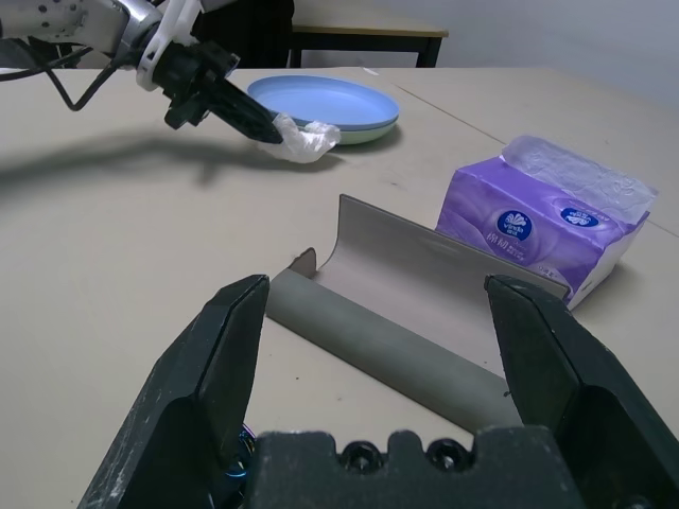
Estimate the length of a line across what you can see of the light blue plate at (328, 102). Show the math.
Actual size ≈ 19.4 cm
Endpoints: (249, 91), (398, 113)
Size in the image = √((398 - 249)² + (113 - 91)²) = 151 px
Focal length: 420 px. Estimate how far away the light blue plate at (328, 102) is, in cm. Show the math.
Distance = focal length × actual size / size in the image = 420 × 19.4 / 151 = 54.0 cm
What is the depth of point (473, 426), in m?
0.211
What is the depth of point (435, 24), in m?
1.684
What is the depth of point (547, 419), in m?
0.087
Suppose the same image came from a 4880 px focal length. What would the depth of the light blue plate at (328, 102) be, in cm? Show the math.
Distance = focal length × actual size / size in the image = 4880 × 19.4 / 151 = 627.0 cm
